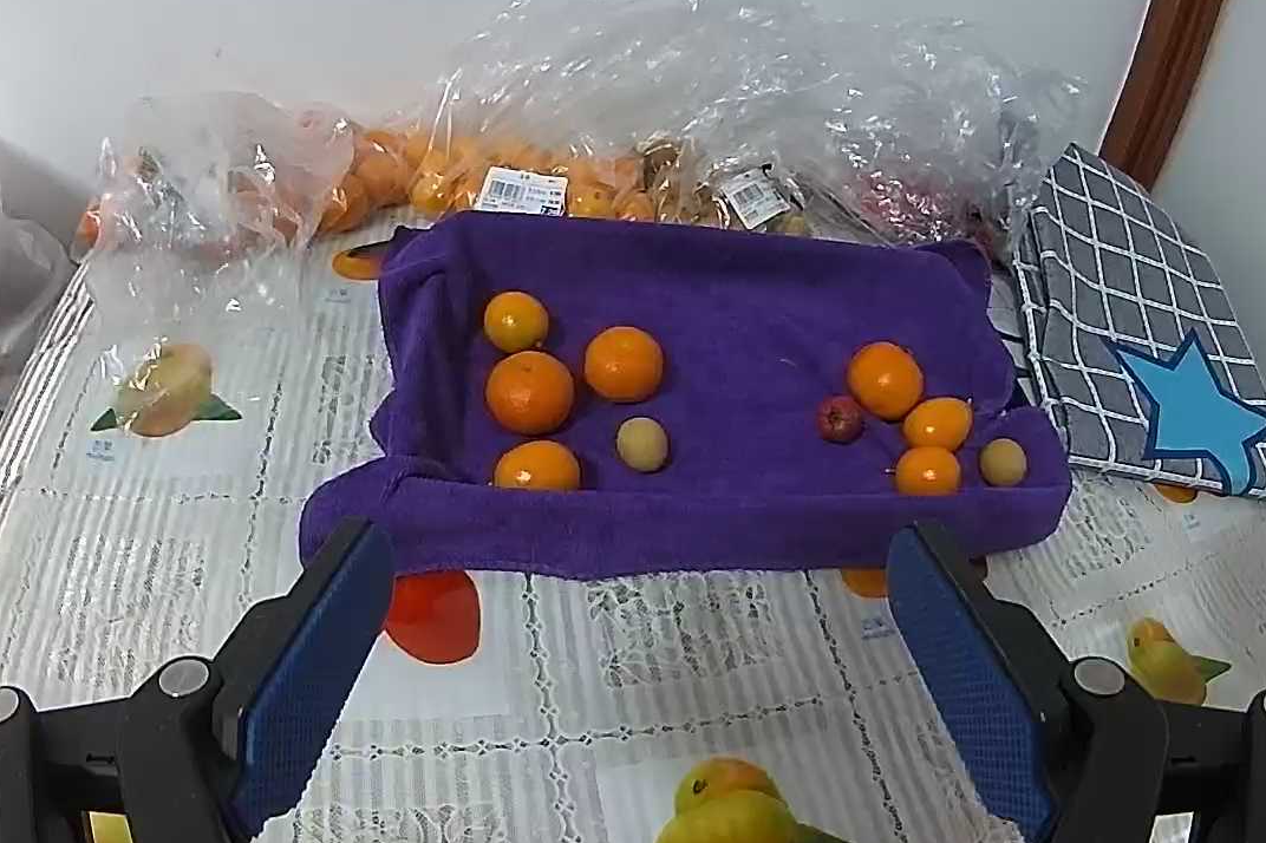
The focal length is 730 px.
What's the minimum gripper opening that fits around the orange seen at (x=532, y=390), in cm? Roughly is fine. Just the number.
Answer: 4
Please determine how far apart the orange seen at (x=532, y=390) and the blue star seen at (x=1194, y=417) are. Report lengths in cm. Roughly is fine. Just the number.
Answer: 44
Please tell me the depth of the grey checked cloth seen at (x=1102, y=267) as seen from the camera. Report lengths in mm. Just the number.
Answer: 481
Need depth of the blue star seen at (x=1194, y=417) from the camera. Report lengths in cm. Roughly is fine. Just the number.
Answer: 39
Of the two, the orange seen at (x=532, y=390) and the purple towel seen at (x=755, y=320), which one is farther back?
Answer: purple towel
